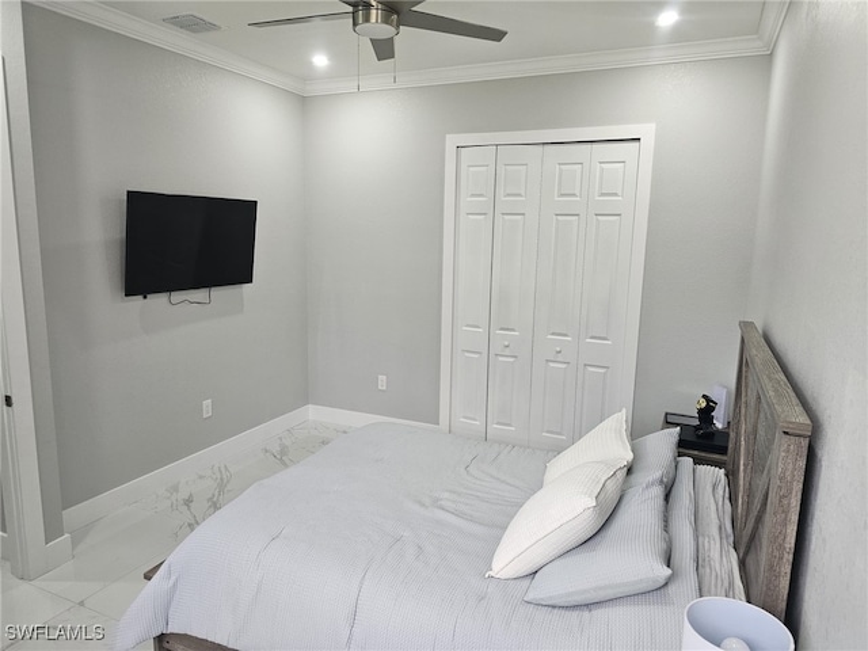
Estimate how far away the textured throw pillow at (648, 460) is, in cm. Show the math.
Edge pixels: (672, 427), (666, 493)
True size ≈ 25.6 cm
Size in pixels = sqrt((672 - 666)^2 + (493 - 427)^2) = 66 px
Focal length ≈ 590 px
Distance from the camera = focal length * true size / size in pixels = 590 * 25.6 / 66 = 228.8 cm
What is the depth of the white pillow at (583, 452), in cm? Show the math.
Edge pixels: (544, 473), (633, 453)
True size ≈ 35.3 cm
Size in pixels = sqrt((633 - 544)^2 + (473 - 453)^2) = 91 px
Distance from the camera = focal length * true size / size in pixels = 590 * 35.3 / 91 = 228.9 cm
